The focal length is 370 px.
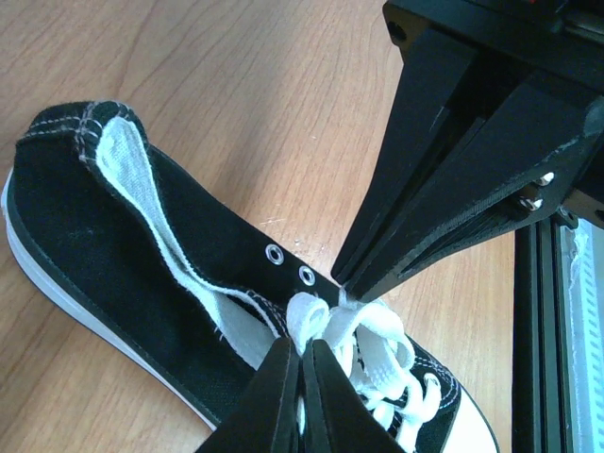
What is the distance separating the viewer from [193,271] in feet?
0.406

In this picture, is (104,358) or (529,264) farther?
(529,264)

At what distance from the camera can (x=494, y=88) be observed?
0.102 m

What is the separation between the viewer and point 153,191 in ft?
0.366

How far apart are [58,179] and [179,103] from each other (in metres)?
0.089

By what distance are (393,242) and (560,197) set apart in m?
0.062

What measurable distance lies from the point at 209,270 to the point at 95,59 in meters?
0.113

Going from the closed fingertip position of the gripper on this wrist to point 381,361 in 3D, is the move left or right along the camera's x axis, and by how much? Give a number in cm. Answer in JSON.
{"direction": "right", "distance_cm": 2.6}

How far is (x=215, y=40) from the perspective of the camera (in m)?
0.203

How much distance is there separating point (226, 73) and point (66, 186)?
122 mm

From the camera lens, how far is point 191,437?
146 millimetres

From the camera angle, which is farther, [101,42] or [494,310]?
[494,310]

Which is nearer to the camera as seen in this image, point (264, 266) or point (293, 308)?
point (293, 308)

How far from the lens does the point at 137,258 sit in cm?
11.7

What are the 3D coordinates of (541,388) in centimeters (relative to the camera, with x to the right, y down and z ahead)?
(19.6, 12.9, 29.5)

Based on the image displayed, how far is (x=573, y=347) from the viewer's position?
0.336 metres

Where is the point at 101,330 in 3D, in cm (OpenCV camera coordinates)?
(-6.6, 3.4, 12.3)

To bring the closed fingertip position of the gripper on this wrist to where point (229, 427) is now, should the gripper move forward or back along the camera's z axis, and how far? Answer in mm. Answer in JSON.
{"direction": "back", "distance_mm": 40}

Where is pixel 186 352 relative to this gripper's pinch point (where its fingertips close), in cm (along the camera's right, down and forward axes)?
(-3.8, 0.7, 2.8)

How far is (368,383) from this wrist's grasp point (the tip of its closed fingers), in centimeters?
3.7

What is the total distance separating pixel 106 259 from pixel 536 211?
0.456ft

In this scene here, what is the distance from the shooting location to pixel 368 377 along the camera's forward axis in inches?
4.71

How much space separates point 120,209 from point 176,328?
4.2 cm

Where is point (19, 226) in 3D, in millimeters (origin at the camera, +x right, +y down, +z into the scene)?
(-83, -1, 109)

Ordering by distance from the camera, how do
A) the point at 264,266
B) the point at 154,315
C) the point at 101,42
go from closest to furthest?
the point at 154,315
the point at 264,266
the point at 101,42

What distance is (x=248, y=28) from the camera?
21.8 centimetres

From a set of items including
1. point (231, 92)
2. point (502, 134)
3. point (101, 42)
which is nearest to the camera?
point (502, 134)
